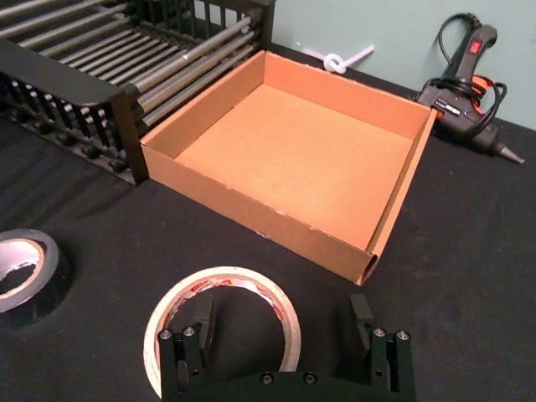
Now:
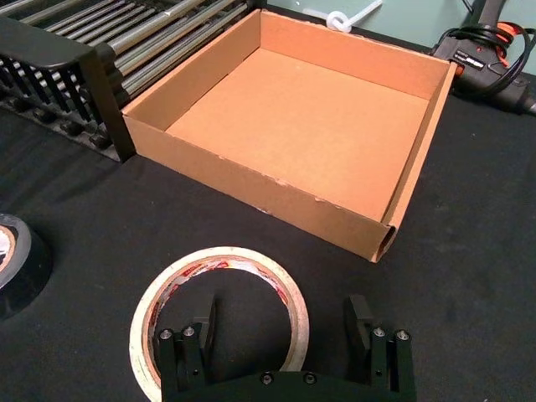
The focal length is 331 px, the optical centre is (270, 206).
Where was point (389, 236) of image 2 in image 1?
[372, 263]
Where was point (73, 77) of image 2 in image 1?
[101, 111]
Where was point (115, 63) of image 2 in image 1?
[138, 99]
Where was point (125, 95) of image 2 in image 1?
[144, 127]
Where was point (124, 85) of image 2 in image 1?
[144, 118]
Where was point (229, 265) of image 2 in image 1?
[232, 283]
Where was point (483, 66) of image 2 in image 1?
[460, 113]
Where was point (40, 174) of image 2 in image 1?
[61, 193]
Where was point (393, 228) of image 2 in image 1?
[375, 256]
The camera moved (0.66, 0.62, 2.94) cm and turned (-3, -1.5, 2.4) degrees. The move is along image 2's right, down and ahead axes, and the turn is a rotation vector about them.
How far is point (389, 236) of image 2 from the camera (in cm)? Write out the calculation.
Same point in image 1: (372, 263)
Lens distortion: small
With the camera's turn undone = (372, 263) rotated by (3, 1.5, -2.4) degrees = (383, 241)
Parallax in x = 383 - 389 = -6 px, too small to triangulate
Depth: about 18.3 cm
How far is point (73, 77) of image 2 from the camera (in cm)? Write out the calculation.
Same point in image 1: (101, 111)
Lens distortion: small
With the camera's turn undone = (101, 111) rotated by (3, 1.5, -2.4) degrees = (105, 100)
Parallax in x = 105 - 73 = 32 px
Pixels from centre = 105 - 270 = -165 px
Depth = (focal length * move right - pixels from centre * move ahead) / parallax = (331 * 0.66 - (-165) * 2.94) / 32 = (218.46 - (-485.1)) / 32 = 703.56 / 32 = 22.0 cm
